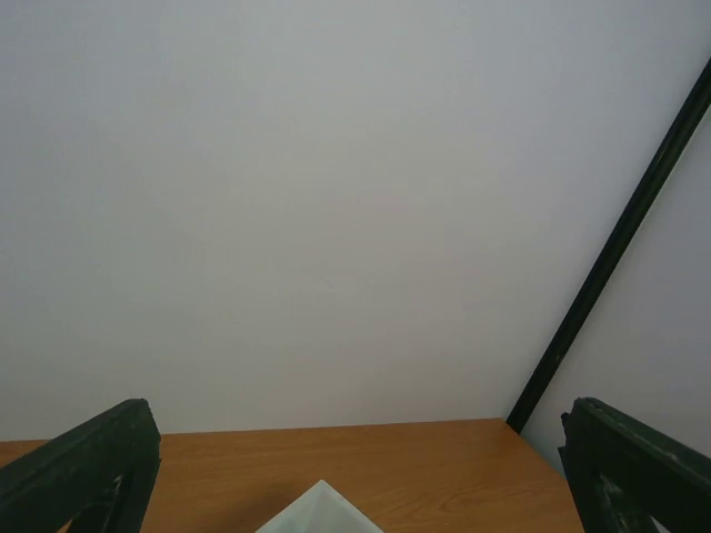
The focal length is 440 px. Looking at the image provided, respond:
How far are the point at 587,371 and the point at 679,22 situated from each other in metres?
0.670

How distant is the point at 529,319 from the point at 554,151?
35.0 centimetres

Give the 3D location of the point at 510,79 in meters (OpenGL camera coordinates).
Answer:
(0.232, 0.276, -0.631)

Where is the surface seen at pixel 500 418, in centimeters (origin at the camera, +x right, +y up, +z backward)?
(34.9, -35.3, -101.7)

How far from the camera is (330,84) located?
523 millimetres

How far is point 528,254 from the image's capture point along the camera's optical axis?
815 millimetres

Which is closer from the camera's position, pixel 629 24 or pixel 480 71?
pixel 480 71

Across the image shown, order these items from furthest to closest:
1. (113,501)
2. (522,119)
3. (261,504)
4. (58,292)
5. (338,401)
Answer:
(338,401), (522,119), (261,504), (58,292), (113,501)

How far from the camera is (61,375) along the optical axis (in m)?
0.530

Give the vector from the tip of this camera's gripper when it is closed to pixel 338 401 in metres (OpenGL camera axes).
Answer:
(-0.025, -0.198, -0.662)

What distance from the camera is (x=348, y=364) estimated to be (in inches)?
28.77

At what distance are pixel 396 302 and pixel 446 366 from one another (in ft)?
0.711

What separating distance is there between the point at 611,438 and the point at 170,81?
49.5cm

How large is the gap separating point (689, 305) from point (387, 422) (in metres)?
0.602

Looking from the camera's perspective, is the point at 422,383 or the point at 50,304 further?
the point at 422,383

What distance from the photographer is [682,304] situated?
802mm

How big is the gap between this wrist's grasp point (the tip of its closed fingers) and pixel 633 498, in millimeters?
52

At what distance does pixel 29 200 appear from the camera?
44.1cm

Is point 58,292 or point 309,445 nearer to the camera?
point 58,292

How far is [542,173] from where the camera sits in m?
0.741

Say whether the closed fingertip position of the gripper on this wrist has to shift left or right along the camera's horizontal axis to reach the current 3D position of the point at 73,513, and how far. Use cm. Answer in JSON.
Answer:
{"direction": "left", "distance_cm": 4.7}

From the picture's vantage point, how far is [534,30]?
2.010 ft

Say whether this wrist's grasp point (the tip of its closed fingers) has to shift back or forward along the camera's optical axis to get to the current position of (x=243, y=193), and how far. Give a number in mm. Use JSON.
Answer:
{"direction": "forward", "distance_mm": 439}

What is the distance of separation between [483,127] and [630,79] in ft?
1.035

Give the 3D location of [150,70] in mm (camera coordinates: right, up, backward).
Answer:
(-205, 201, -439)

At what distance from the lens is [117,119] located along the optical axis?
1.459ft

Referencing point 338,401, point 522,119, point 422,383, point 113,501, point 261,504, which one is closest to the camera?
point 113,501
